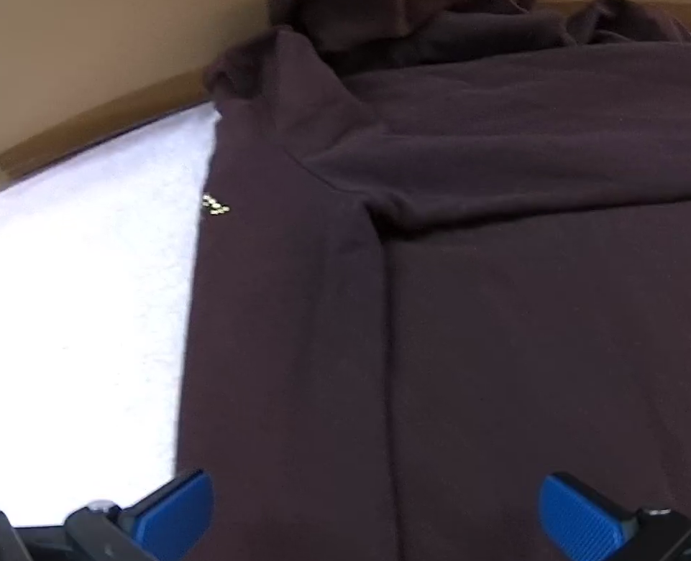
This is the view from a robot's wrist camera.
**If you stretched a string from the point at x=598, y=11 straight to the point at x=497, y=51, how long would it be?
1: 5.4 inches
2: 2.7 inches**
2

**The point at x=497, y=51 — depth?
1: 10.7 inches
2: 5.3 inches**
1

**Which of the two, the point at x=511, y=121 or the point at x=403, y=380, is further from the camera?
1: the point at x=403, y=380
2: the point at x=511, y=121**
2

**Tell me by how much the point at x=44, y=95 is farther from the camera than the point at x=598, y=11.
1: 2.0 inches
2: 4.4 inches**
1

**I need the actual distance from the point at x=111, y=357 to the point at x=403, y=380, not the on-screen one.
1: 3.7 inches
2: 5.3 inches
3: 1.8 inches
4: 2.6 inches**
2

**Depth reading at the point at x=111, y=357?
1: 15.0 inches
2: 9.0 inches
3: 5.4 inches
4: 25.2 inches**
2

**The point at x=640, y=141 from the point at x=511, y=121, distance?
1: 1.5 inches
2: 2.6 inches**
2

**From the camera, how far is the point at x=640, y=141?
1: 18.4 inches
2: 38.0 inches
3: 9.0 inches**
3

